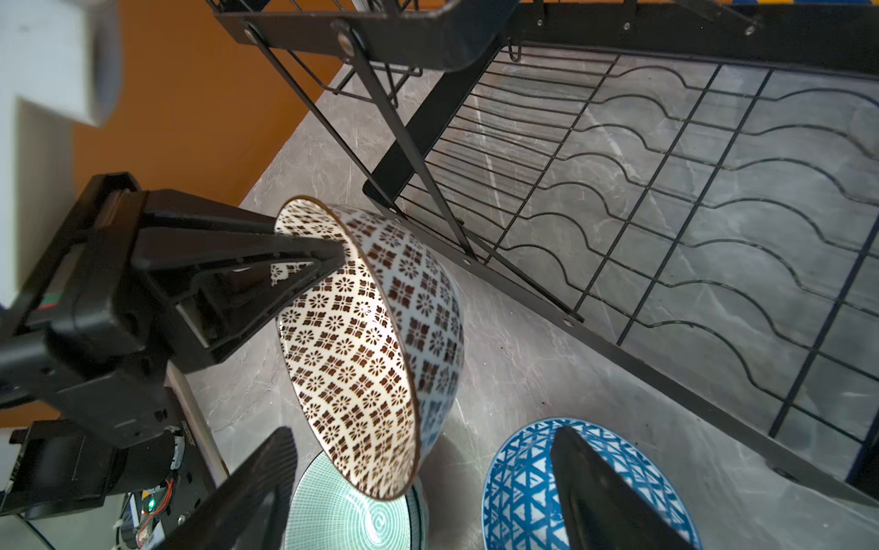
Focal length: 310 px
Q1. Which side edge of the image, right or left, would the dish rack at (633, 157) reach first if pushed sideways along the shortest route out?
A1. right

Q2. Taking max over x of the image's centre point and the dish rack at (633, 157), which would be picked, the centre or the object?
A2. the object

